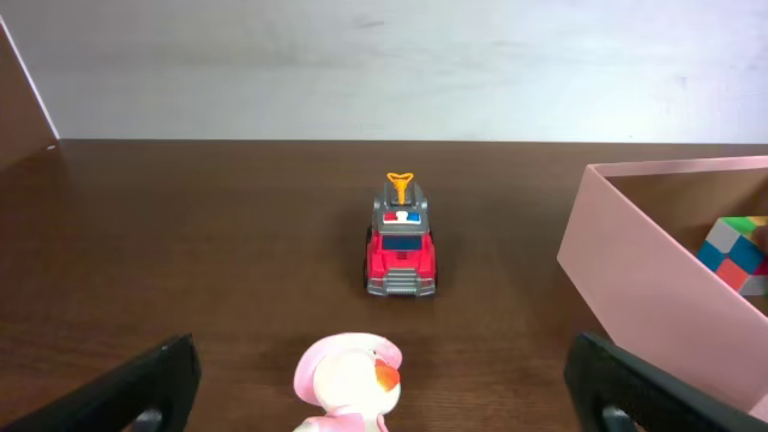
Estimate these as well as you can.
Question: After turning this image a quarter turn counterclockwise, is the colored cube located at [732, 256] below or above the toy truck located at [401, 263]?
Answer: Above

Question: Suppose something hits the pink duck toy located at [348, 377] on the side opposite the colored cube located at [732, 256]. Does the pink duck toy located at [348, 377] move left or right in the image?
Answer: Right

